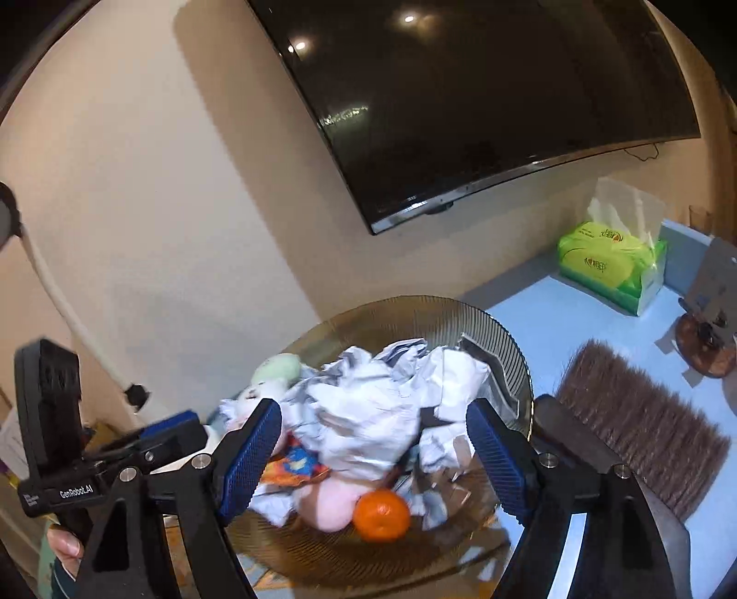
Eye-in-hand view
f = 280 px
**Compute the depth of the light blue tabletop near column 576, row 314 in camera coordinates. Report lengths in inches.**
I'd estimate 10.3 in.

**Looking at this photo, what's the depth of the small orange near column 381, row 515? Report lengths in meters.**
0.154 m, roughly.

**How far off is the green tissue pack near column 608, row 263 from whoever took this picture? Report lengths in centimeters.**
Somewhere near 22.7 cm.

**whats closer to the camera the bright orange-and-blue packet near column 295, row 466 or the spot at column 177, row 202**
The bright orange-and-blue packet near column 295, row 466 is nearer the lens.

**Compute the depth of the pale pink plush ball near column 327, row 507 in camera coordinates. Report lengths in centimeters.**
16.6 cm.

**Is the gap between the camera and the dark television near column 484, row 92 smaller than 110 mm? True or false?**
false

